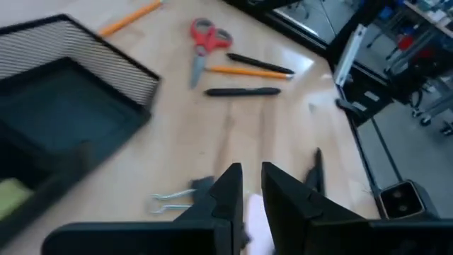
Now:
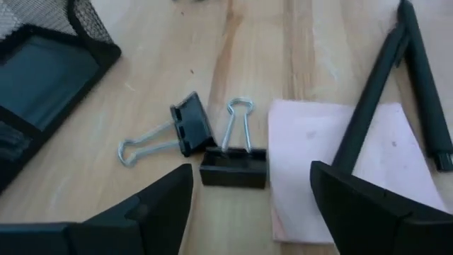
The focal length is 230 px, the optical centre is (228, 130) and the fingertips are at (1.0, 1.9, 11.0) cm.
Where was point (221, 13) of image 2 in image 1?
[222, 112]
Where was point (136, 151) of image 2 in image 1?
[165, 204]
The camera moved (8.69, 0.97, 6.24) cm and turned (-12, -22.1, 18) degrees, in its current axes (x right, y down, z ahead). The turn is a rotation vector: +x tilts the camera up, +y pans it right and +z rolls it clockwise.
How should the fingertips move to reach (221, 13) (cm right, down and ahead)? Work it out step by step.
Same point in image 1: (222, 112)
Lens distortion: small
Without the rotation = (222, 112) rotated by (12, 22.1, -18) degrees = (301, 48)
Disparity in x = 301 − 221 = 80 px
Pixels from centre = 301 − 228 = 73 px
Depth = (focal length × move right − pixels from centre × move ahead) ÷ disparity = (230 × 8.69 − 73 × 6.24) ÷ 80 = (1998.7 − 455.52) ÷ 80 = 1543.18 ÷ 80 = 19.3 cm
Right of the camera = (x − centre x) × depth ÷ focal length = (221 − 228) × 19.3 ÷ 230 = -0.6 cm
Down from the camera = (y − centre y) × depth ÷ focal length = (13 − 130) × 19.3 ÷ 230 = -9.8 cm
From the fingertips = (right, down, depth) − fingertips = (-0.6, -9.8, 19.3) − (1.0, 1.9, 11.0) = (-1.6, -11.7, 8.3) cm
If I closed now, would that point be between the fingertips? no
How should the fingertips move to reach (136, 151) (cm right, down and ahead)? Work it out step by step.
Same point in image 1: (165, 204)
Lens distortion: small
Without the rotation = (165, 204) rotated by (12, 22.1, -18) degrees = (272, 154)
Disparity in x = 272 − 136 = 136 px
Pixels from centre = 272 − 228 = 44 px
Depth = (focal length × move right − pixels from centre × move ahead) ÷ disparity = (230 × 8.69 − 44 × 6.24) ÷ 136 = (1998.7 − 274.56) ÷ 136 = 1724.14 ÷ 136 = 12.7 cm
Right of the camera = (x − centre x) × depth ÷ focal length = (136 − 228) × 12.7 ÷ 230 = -5.1 cm
Down from the camera = (y − centre y) × depth ÷ focal length = (151 − 130) × 12.7 ÷ 230 = 1.2 cm
From the fingertips = (right, down, depth) − fingertips = (-5.1, 1.2, 12.7) − (1.0, 1.9, 11.0) = (-6.1, -0.7, 1.7) cm
If I closed now, would that point be between the fingertips? no
